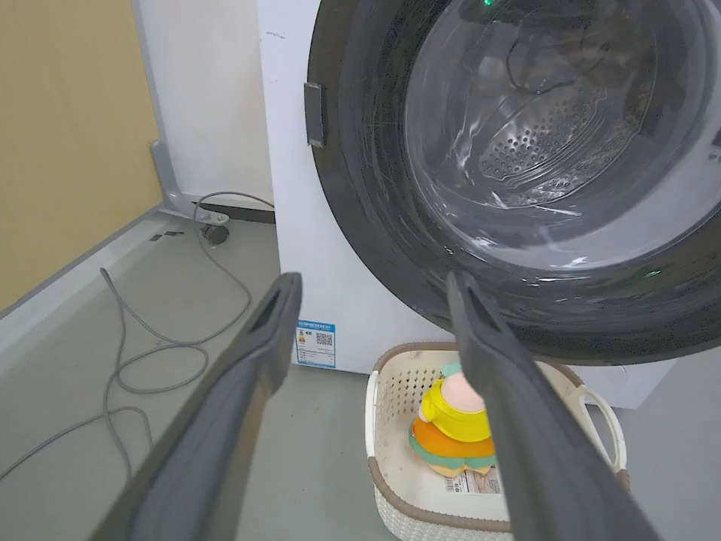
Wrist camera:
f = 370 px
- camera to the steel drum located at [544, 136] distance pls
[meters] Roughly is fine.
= 0.42
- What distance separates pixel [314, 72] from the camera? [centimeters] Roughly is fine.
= 36
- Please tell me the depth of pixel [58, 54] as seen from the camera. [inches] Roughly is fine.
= 28
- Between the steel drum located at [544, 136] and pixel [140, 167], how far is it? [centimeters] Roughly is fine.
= 98
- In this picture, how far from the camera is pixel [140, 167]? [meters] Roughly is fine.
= 0.98
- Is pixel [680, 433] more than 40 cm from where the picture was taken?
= yes
